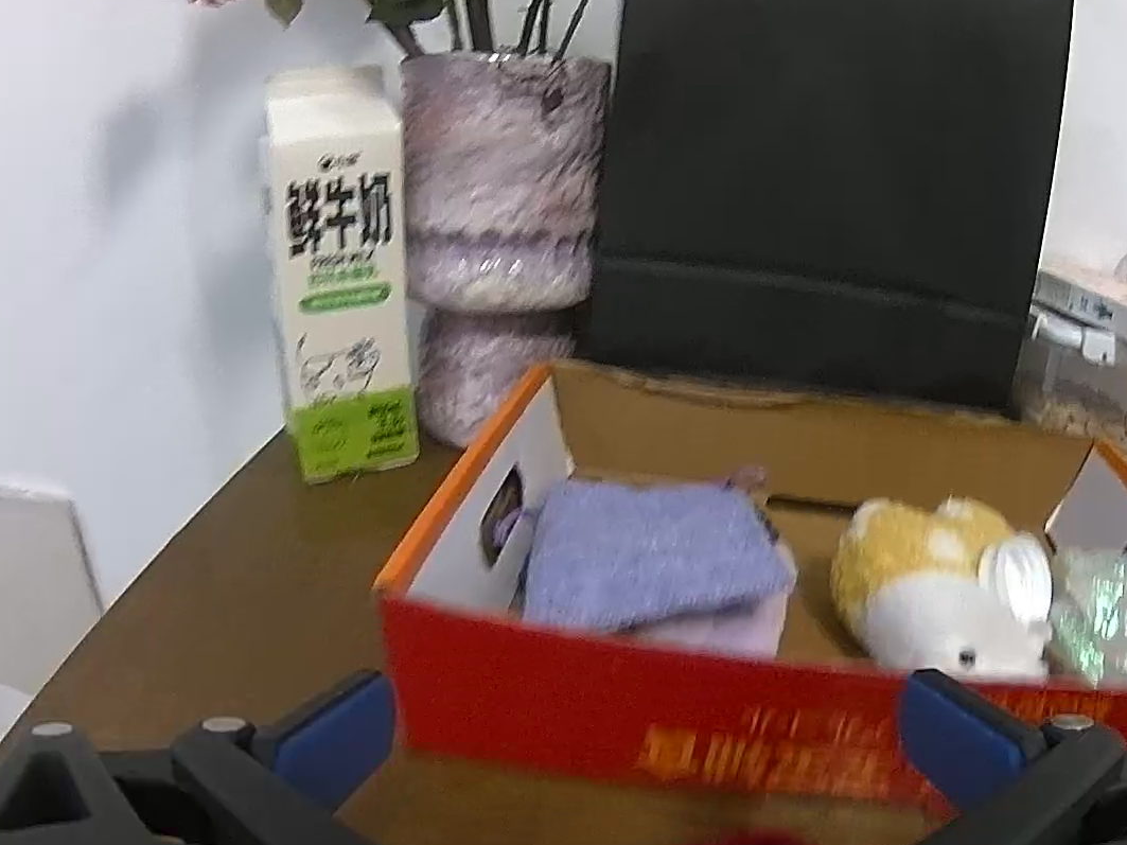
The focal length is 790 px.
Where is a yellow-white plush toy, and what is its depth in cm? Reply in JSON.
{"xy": [950, 591], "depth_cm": 28.9}
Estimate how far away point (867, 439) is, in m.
0.418
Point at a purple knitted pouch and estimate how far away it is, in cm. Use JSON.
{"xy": [620, 558], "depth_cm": 29.9}
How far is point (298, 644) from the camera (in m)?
0.306
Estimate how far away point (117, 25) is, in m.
0.451
